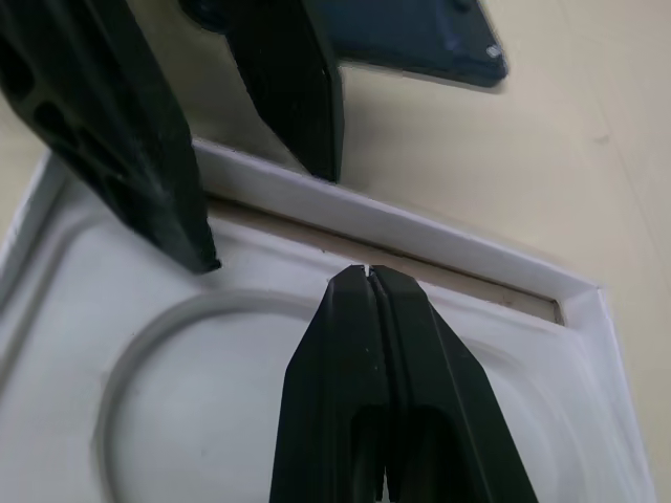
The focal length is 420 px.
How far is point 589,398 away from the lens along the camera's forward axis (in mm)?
134

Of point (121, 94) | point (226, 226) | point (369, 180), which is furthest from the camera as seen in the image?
point (369, 180)

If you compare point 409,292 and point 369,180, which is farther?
point 369,180

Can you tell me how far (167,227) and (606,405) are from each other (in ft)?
0.471

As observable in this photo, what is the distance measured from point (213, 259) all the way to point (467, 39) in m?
0.173

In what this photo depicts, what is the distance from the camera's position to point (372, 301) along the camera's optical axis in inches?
3.07

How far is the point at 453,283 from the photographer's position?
129 millimetres

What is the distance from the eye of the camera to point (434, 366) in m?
0.062

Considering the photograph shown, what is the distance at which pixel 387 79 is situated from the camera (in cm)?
16.8

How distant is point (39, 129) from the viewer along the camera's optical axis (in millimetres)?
74

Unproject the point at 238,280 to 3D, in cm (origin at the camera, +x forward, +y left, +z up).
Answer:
(10.0, 2.2, -0.7)

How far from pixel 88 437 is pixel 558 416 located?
126 millimetres

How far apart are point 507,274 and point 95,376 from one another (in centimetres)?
11.8

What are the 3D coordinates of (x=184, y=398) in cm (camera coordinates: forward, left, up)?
(8.8, 3.1, -3.1)

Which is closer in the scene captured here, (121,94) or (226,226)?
(121,94)

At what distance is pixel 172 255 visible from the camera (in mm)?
97

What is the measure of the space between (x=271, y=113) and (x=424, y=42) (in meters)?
0.100

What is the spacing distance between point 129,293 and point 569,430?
0.425 feet

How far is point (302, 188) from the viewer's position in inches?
4.33

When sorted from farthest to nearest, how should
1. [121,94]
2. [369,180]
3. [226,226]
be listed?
[369,180] > [226,226] > [121,94]

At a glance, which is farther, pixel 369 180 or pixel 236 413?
pixel 369 180

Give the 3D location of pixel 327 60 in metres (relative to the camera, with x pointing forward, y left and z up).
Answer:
(0.100, 0.001, 0.047)

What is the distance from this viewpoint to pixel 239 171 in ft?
0.354
